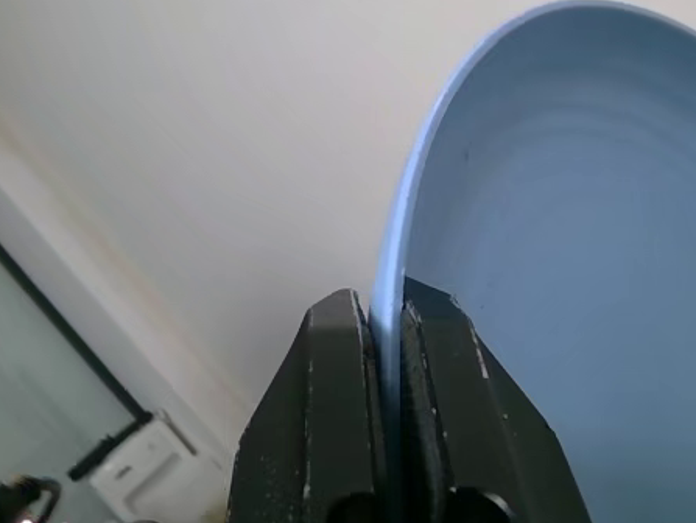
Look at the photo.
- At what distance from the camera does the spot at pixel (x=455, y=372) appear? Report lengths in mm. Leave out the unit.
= 72
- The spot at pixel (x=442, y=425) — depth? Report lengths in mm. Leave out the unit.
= 67
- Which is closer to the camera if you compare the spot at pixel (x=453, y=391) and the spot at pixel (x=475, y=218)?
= spot at pixel (x=453, y=391)
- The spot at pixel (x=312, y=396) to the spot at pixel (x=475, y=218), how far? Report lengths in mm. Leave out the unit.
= 75
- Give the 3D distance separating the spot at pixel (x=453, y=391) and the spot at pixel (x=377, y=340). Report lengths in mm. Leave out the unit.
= 15
